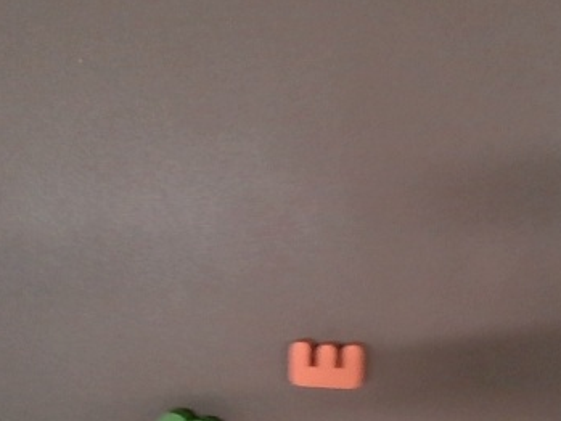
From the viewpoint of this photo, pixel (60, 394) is 31 cm away.
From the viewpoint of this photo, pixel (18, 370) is 31 cm away.
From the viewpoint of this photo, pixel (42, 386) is 31 cm away.
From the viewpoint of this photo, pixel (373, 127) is 28 cm away.
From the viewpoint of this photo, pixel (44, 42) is 31 cm away.
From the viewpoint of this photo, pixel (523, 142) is 27 cm away.
